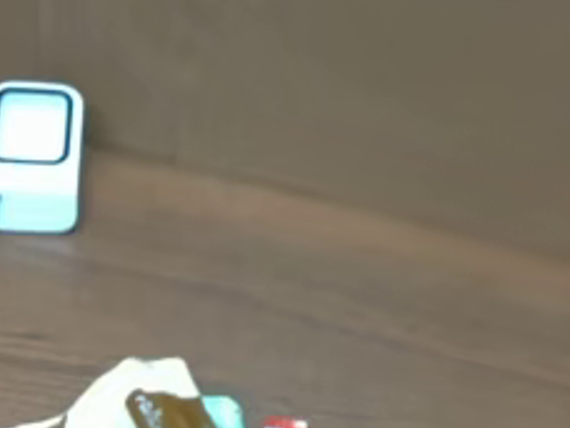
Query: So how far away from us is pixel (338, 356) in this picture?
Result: Somewhere near 69.2 cm.
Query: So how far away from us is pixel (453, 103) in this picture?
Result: Somewhere near 74.6 cm.
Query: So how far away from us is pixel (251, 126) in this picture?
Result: Somewhere near 80.8 cm.
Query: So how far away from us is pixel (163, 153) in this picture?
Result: Somewhere near 85.1 cm.
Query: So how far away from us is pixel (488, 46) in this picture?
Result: Somewhere near 70.5 cm.
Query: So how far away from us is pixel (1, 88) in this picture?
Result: Somewhere near 75.4 cm.
